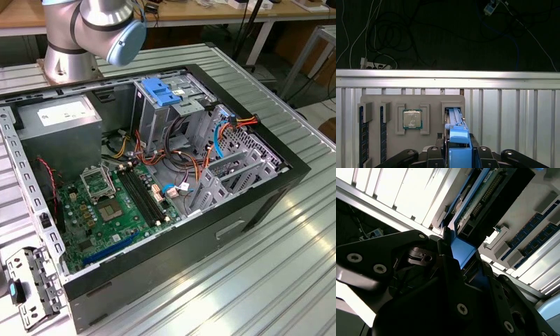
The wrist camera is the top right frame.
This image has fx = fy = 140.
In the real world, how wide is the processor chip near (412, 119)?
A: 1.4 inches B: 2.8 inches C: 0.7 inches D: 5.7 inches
A: 1.4 inches

